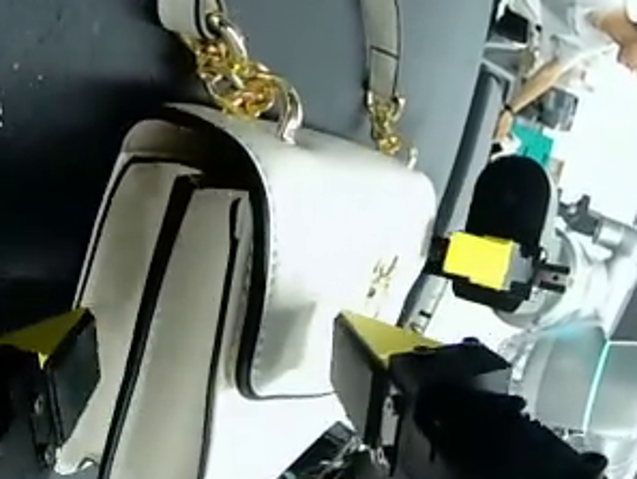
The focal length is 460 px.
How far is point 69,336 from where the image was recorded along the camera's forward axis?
0.267ft

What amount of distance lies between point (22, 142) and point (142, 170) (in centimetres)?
2.8

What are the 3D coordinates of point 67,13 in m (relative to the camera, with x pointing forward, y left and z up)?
(0.075, 0.051, 0.046)

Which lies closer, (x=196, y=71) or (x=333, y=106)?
(x=196, y=71)

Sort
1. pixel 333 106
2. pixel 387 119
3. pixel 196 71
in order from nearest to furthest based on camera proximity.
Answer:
1. pixel 196 71
2. pixel 333 106
3. pixel 387 119

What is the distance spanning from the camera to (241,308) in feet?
0.310

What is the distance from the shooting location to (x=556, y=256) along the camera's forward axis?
14.03 inches

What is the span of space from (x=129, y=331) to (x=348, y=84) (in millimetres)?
163

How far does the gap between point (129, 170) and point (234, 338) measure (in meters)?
0.045

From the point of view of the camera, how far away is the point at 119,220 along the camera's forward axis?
98mm

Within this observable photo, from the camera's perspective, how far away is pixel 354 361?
99 mm

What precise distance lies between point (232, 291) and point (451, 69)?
432 mm

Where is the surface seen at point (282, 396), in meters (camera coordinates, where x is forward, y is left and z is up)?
(0.121, 0.008, -0.044)

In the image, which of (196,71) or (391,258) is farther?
(391,258)

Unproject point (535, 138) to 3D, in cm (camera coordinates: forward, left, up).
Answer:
(439.9, -236.3, 94.4)

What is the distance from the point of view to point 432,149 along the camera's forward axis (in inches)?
19.18

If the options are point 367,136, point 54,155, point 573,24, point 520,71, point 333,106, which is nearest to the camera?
point 54,155

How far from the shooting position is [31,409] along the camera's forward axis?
2.46 inches

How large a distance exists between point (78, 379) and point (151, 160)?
52mm

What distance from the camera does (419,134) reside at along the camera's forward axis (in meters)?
0.403

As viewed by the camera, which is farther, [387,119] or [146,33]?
[387,119]

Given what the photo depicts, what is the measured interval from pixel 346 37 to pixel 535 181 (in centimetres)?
21.1

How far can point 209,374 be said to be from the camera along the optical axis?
0.312 feet
